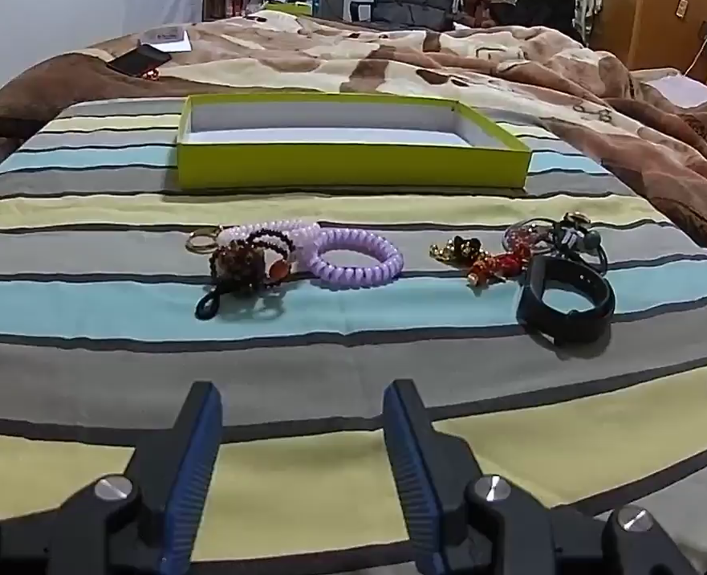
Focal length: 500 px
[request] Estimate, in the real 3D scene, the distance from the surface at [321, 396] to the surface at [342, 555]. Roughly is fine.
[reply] 7 centimetres.
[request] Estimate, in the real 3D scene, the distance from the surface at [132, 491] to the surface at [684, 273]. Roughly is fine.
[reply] 37 centimetres.
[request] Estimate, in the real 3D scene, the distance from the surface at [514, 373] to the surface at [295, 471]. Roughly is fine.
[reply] 11 centimetres.
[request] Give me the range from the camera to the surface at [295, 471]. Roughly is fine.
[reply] 15 centimetres.
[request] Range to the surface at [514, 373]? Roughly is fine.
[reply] 21 centimetres.
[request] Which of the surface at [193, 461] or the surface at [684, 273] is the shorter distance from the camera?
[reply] The surface at [193, 461].
